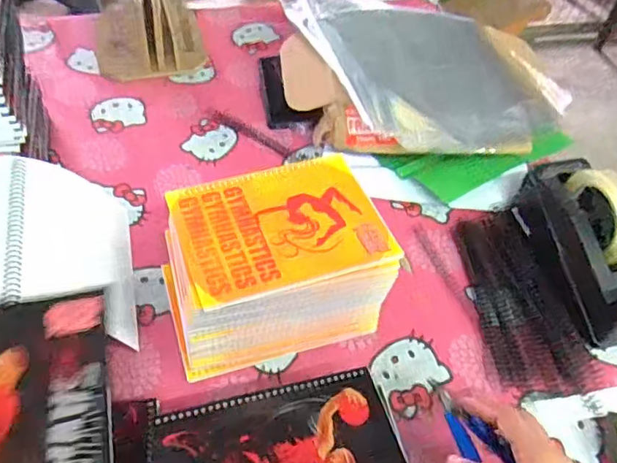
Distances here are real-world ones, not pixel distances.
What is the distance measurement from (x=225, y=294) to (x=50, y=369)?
0.508 feet

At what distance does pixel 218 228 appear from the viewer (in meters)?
0.544

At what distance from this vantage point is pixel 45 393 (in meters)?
0.392

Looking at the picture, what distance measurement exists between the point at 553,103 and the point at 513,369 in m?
0.355

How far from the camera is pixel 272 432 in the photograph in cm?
47.1

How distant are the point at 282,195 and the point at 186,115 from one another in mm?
297

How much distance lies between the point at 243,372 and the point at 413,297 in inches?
8.29

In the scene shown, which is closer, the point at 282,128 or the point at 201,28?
the point at 282,128

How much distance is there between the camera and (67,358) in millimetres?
407

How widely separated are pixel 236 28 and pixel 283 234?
553mm

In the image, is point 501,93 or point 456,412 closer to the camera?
point 456,412

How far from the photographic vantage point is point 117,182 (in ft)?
2.343

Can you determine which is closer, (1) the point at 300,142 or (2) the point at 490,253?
(2) the point at 490,253

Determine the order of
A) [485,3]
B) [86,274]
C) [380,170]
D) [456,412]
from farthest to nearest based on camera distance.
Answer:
[485,3] > [380,170] > [86,274] > [456,412]

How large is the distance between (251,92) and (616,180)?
0.502 metres

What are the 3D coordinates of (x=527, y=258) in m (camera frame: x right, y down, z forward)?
(0.253, 0.031, 0.665)

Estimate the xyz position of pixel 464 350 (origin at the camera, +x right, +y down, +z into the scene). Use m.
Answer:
(0.166, 0.127, 0.607)

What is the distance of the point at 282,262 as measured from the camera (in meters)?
0.524

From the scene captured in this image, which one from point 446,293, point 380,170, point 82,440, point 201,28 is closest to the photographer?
point 82,440

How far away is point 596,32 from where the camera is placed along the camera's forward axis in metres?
2.098

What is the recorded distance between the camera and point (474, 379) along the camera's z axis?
1.921ft

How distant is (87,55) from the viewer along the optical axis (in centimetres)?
85.9

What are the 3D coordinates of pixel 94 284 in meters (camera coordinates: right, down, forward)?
(-0.223, 0.055, 0.572)
